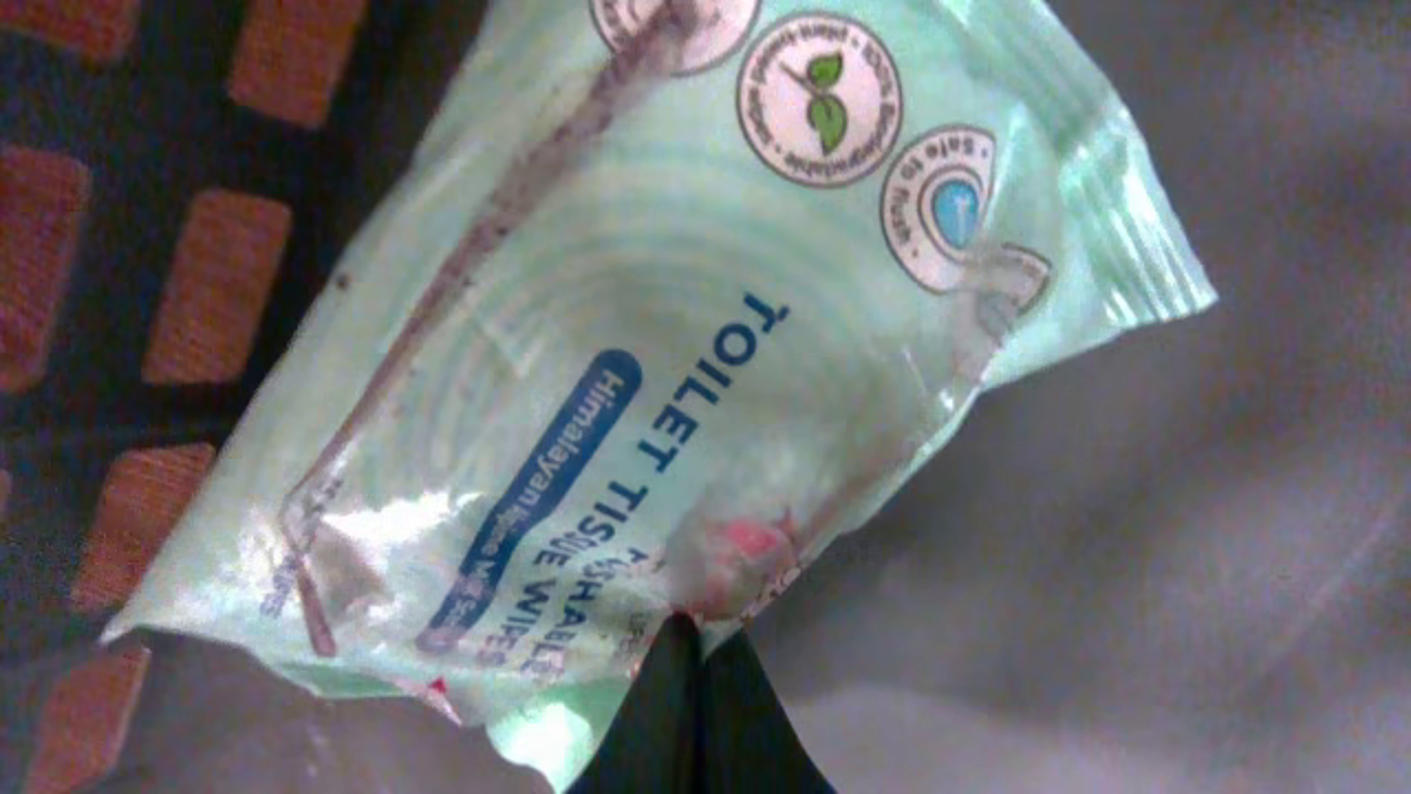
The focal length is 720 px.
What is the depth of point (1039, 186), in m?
0.077
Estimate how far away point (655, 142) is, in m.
0.073
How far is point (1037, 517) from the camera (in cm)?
9.1
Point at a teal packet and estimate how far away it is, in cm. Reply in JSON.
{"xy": [761, 219], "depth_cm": 7.5}
